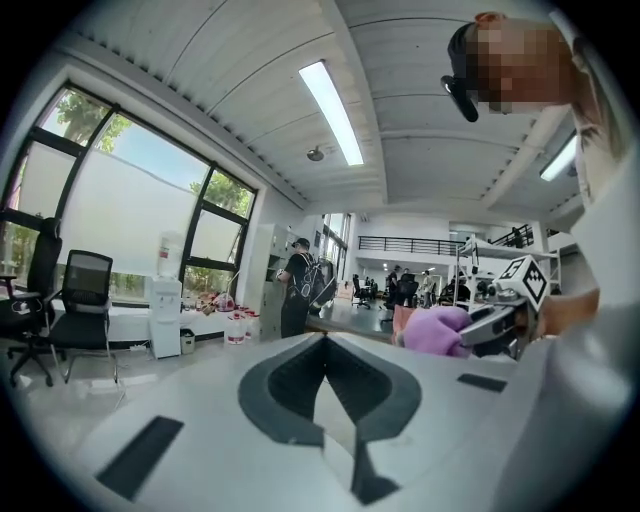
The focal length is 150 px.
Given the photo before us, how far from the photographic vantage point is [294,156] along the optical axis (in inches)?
82.29

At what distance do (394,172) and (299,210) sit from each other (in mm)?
2239

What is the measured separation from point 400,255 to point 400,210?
3.589 metres

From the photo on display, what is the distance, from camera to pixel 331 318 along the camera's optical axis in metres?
3.190

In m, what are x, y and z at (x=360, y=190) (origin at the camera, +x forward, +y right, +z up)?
(2.748, 0.763, 1.327)

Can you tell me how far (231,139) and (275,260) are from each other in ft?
6.536

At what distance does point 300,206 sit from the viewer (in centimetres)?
339.2

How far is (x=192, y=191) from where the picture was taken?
1667 mm

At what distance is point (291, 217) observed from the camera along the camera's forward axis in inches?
128.28

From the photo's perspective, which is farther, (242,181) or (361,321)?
(361,321)

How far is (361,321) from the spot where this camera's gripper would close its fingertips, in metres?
3.466

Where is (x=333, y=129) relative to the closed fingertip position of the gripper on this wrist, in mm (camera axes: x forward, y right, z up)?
(1081, 107, 1303)

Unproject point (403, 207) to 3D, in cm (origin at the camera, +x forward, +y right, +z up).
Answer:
(257.8, 156.3, 96.6)

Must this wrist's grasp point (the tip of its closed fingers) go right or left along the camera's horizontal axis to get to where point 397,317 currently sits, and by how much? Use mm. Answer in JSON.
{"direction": "right", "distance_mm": 1160}

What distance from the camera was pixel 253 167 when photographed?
2.142m

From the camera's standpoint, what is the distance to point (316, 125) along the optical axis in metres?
1.480

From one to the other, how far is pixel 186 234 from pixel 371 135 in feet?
8.693

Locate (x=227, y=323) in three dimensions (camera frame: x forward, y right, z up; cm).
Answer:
(159.1, -116.3, -81.3)

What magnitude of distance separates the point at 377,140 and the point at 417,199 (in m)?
1.612

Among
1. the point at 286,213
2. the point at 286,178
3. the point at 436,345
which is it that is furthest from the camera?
the point at 286,213

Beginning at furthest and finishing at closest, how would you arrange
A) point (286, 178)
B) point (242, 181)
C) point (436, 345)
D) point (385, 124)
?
point (286, 178)
point (242, 181)
point (385, 124)
point (436, 345)

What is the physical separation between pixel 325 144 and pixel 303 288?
75.75 inches

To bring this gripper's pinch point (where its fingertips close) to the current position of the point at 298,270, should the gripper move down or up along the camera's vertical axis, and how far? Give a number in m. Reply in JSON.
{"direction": "down", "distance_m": 0.090}

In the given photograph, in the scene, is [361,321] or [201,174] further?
[361,321]

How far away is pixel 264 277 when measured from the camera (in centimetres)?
213.5

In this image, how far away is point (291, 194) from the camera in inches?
120.02

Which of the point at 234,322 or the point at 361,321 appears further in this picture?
the point at 361,321
